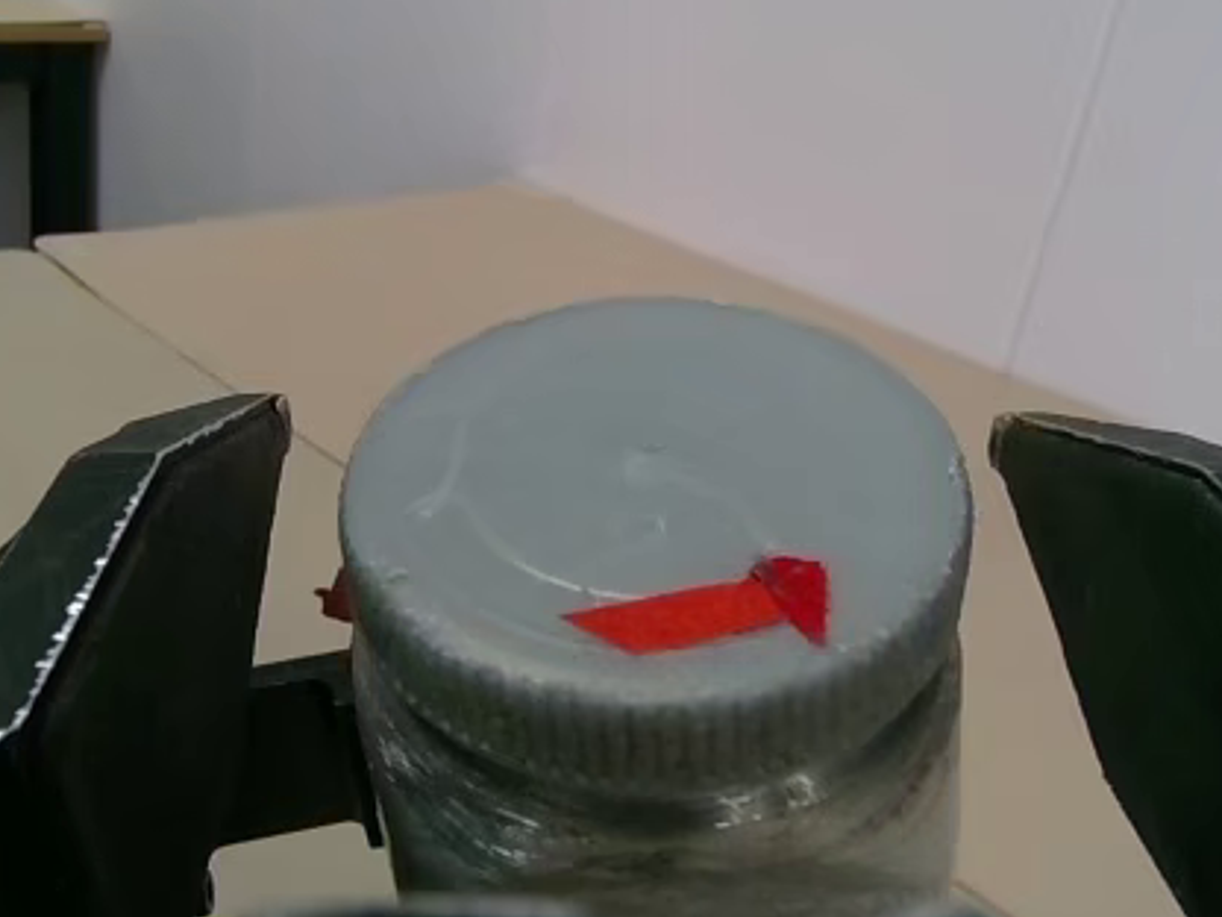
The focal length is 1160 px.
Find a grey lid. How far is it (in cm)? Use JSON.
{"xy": [603, 451], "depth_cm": 8.0}
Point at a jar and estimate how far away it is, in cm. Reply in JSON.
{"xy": [738, 789], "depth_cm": 6.7}
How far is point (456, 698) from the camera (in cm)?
6.7
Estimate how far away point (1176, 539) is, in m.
0.075
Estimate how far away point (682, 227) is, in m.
0.788
